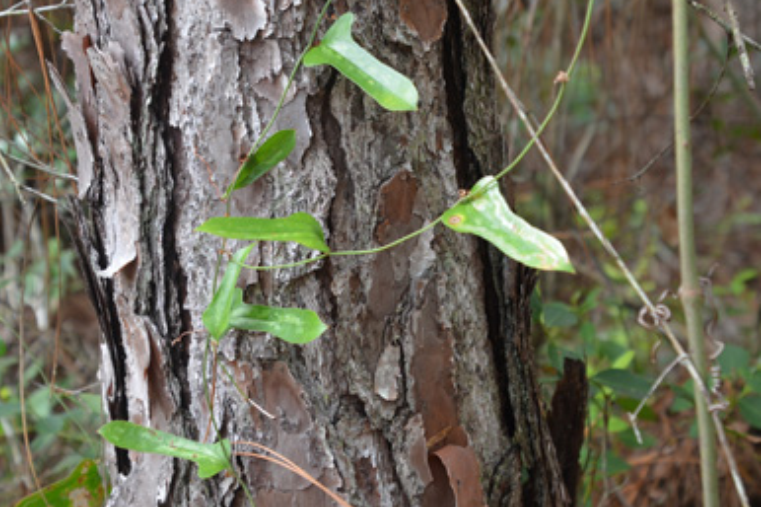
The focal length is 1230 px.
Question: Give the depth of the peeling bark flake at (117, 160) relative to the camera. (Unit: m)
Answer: ~0.752 m

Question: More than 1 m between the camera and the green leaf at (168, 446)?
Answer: no

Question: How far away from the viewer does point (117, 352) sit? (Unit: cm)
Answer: ~78.8 cm

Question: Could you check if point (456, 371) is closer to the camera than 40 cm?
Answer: no

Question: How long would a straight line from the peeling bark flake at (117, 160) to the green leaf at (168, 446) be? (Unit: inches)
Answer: ~6.9 in

